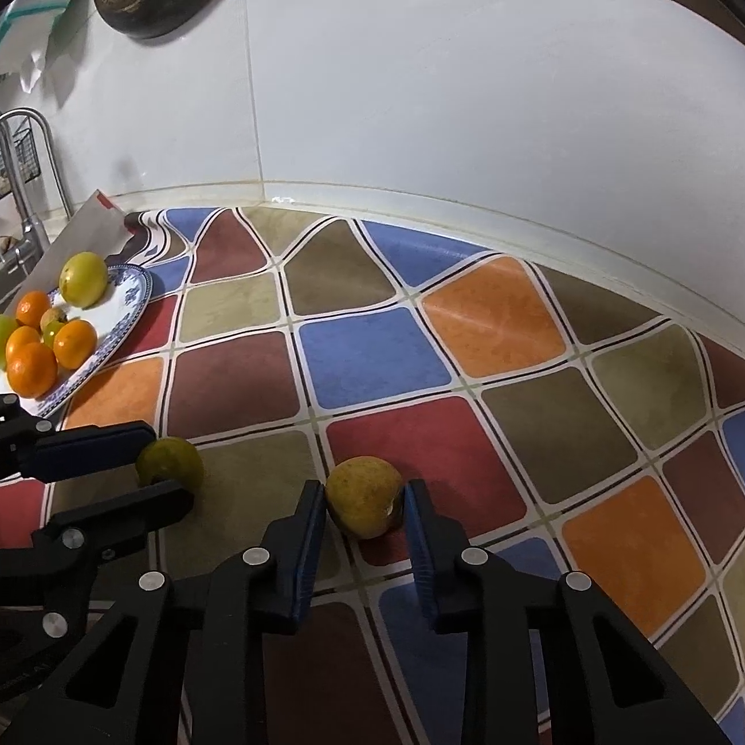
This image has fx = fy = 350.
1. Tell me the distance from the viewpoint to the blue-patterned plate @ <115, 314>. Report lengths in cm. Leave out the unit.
21.7
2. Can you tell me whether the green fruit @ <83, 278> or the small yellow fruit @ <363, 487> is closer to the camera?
small yellow fruit
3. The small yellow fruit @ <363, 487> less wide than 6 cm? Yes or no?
yes
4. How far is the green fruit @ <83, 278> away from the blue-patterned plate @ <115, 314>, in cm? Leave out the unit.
5.7
